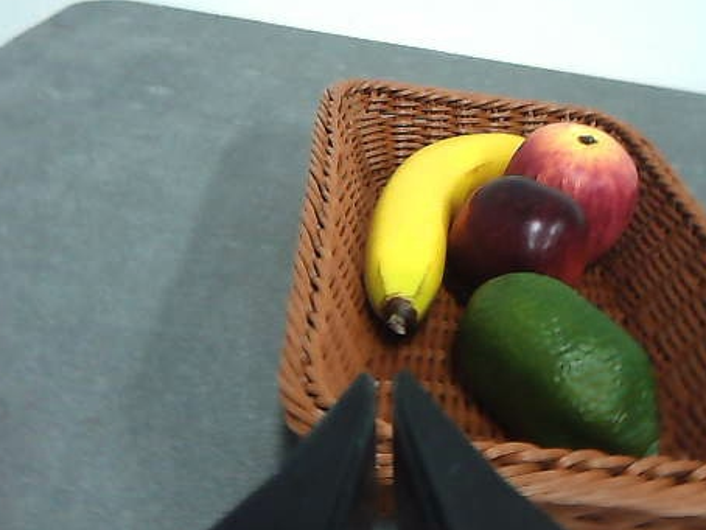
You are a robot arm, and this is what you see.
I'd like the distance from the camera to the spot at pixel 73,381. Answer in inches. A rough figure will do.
11 in

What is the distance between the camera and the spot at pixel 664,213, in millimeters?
352 mm

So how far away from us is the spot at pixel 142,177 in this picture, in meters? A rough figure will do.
0.42 m

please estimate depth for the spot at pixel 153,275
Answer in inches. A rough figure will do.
13 in

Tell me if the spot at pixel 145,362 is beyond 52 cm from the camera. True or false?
false

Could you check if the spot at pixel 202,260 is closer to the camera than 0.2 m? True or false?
false

